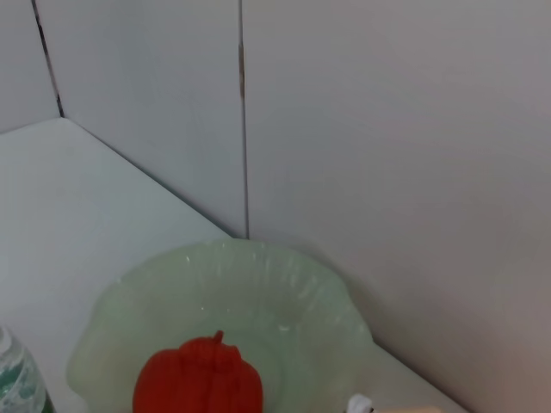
[request] Say the depth of the surface at (529, 79).
[reply] 261 millimeters
[request] Which of the surface at (36, 126) and the surface at (523, 184) is the camera farther from?
[reply] the surface at (36, 126)
[request] So is the surface at (207, 391) further from the camera than 200 millimeters, would you say?
[reply] yes
